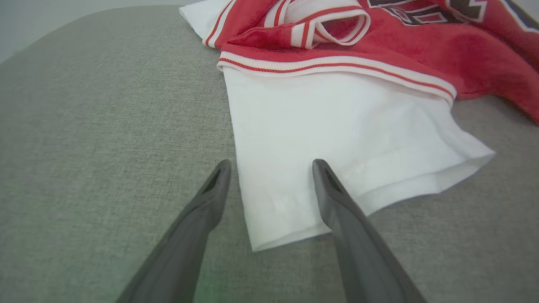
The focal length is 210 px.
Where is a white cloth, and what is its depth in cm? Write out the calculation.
Pixel: (348, 119)
Opposite edges: (236, 159), (458, 127)
Size in the image = √((458 − 236)² + (159 − 127)²) = 224 px
Actual size ≈ 12.2 cm
Depth = focal length × actual size ÷ size in the image = 210 × 12.2 ÷ 224 = 11.4 cm
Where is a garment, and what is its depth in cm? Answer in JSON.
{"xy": [348, 70], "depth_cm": 12.9}
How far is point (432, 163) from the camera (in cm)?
9.9
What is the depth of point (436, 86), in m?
0.119
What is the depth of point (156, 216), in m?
0.092
